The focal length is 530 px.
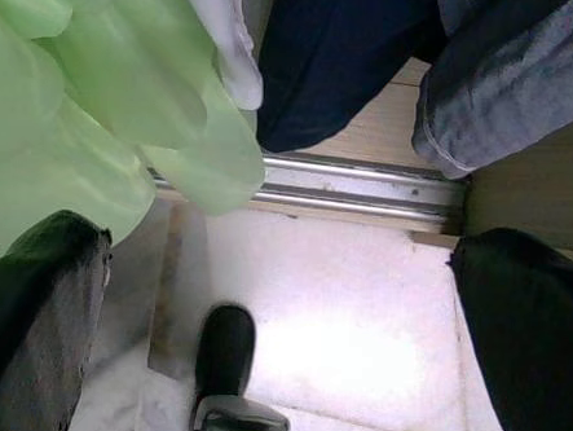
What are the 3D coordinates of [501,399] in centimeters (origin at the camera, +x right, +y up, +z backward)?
(3.5, -3.0, -9.0)

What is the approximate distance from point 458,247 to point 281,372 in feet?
2.023

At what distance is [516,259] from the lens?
0.087m

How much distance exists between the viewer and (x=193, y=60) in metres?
0.219

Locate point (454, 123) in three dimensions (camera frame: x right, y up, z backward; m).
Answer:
(0.079, 0.043, -0.260)

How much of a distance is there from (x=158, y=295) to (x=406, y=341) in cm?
32.8

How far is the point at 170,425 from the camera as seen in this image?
66.5 cm

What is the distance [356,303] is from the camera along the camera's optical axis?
2.301 ft

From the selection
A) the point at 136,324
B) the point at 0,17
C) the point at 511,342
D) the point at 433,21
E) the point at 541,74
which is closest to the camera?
the point at 511,342

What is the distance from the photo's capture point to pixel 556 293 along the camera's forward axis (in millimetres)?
77

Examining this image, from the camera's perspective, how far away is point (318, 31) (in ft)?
0.868

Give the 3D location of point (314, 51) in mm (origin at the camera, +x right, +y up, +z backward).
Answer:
(14, 84, -275)

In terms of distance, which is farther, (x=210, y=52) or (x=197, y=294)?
(x=197, y=294)

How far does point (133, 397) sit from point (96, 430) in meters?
0.060

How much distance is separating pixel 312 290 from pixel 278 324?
62 millimetres

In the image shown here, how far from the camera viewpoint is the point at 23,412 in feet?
0.208

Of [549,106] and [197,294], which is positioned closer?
[549,106]

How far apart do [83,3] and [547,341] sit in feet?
0.503

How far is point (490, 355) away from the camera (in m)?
0.093

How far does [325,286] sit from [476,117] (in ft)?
1.533

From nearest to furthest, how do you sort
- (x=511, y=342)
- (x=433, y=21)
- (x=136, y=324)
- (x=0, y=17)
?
(x=511, y=342) < (x=0, y=17) < (x=433, y=21) < (x=136, y=324)

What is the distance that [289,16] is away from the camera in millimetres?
260

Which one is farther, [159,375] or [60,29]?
[159,375]
